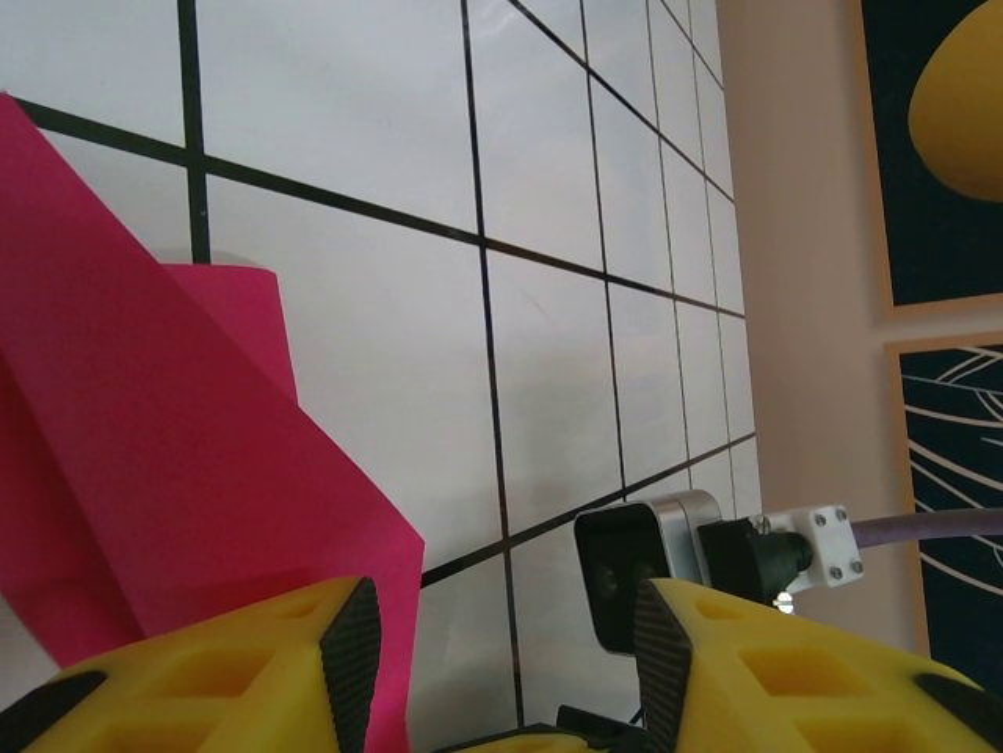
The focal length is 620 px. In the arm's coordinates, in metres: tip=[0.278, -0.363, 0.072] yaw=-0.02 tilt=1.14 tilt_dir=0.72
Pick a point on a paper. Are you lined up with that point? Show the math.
Paper: pixel (173, 455)
Spot straight below the gripper: (288, 582)
Offset right in the picture ≈ -0.023 m
Offset up in the picture ≈ 0.023 m
Picture right, in the arm's axes = (cos(yaw), sin(yaw)) = (cos(-0.02), sin(-0.02)) = (1.000, -0.020)
Picture up, in the arm's axes = (-sin(yaw), cos(yaw)) = (0.020, 1.000)
Move = offset right × picture right + offset up × picture up = -0.023 × (1.000, -0.020) + 0.023 × (0.020, 1.000) = (-0.023, 0.023) m
Goal = tip + move = (0.278, -0.363) + (-0.023, 0.023) = (0.255, -0.340) m
Length of the move = √((-0.023)² + 0.023²) = 0.033 m
Lined up (within 0.02 m)? 0.033 ≥ 0.02, so no
